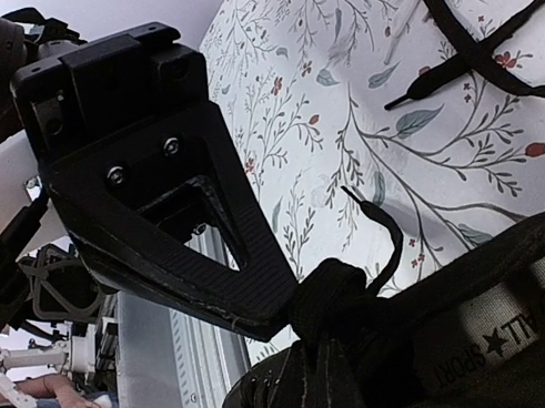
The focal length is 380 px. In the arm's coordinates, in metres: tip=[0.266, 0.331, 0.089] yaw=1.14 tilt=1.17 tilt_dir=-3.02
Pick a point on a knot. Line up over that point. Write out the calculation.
Knot: at (334, 286)
Going straight down, the gripper lands at: (444, 340)
Gap right in the picture ≈ 0.001 m
Gap up in the picture ≈ 0.020 m
Picture right, in the arm's axes = (cos(yaw), sin(yaw)) = (cos(1.14), sin(1.14)) = (0.418, 0.909)
Picture up, in the arm's axes = (-sin(yaw), cos(yaw)) = (-0.909, 0.418)
Move = gap right × picture right + gap up × picture up = 0.001 × (0.418, 0.909) + 0.020 × (-0.909, 0.418) = (-0.018, 0.009) m
Goal = tip + move = (0.266, 0.331) + (-0.018, 0.009) = (0.248, 0.340) m
Distance to move = √((-0.018)² + 0.009²) = 0.02012 m
Already lined up (within 0.02 m)? 0.02012 ≥ 0.02, so no
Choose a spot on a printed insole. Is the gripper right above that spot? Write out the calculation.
Printed insole: at (477, 336)
Going straight down, the gripper lands at: (444, 340)
Gap right in the picture ≈ 0.014 m
Gap up in the picture ≈ 0.001 m
Picture right, in the arm's axes = (cos(yaw), sin(yaw)) = (cos(1.14), sin(1.14)) = (0.418, 0.909)
Picture up, in the arm's axes = (-sin(yaw), cos(yaw)) = (-0.909, 0.418)
Move = gap right × picture right + gap up × picture up = 0.014 × (0.418, 0.909) + 0.001 × (-0.909, 0.418) = (0.005, 0.013) m
Goal = tip + move = (0.266, 0.331) + (0.005, 0.013) = (0.271, 0.344) m
Distance to move = √(0.005² + 0.013²) = 0.014 m
Lined up (within 0.02 m)? 0.014 < 0.02, so yes
